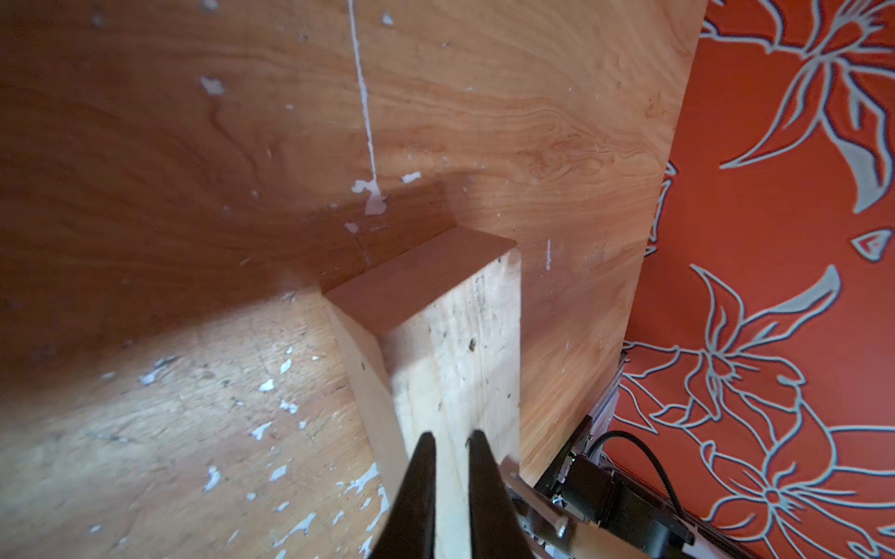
Input: Alignment to the wood block, two components please: lateral and vertical. No need to be exact. Write numbers in words.
Output: Left: one centimetre, up: three centimetres
Input: Moving forward 1 centimetre along where it's aimed, does the hand stay short of the wood block? True or false?
Output: True
